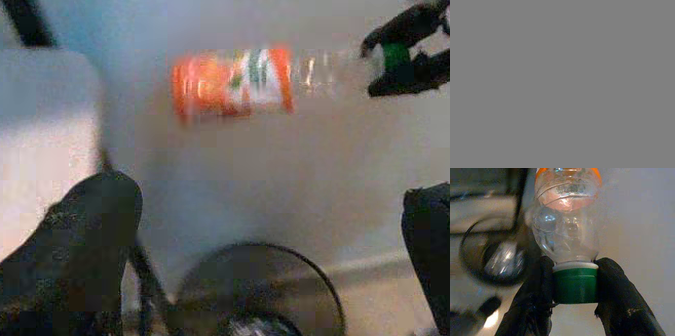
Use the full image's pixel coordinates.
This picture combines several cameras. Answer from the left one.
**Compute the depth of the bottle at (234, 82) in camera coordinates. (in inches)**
Somewhere near 13.2 inches.

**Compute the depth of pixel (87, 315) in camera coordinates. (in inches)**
Somewhere near 2.8 inches.

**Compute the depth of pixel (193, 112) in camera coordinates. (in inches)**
Somewhere near 14.0 inches.

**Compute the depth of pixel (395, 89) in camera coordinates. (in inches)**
Somewhere near 11.8 inches.

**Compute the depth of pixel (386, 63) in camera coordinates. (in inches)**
Somewhere near 11.7 inches.

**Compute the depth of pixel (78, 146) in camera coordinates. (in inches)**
Somewhere near 9.9 inches.

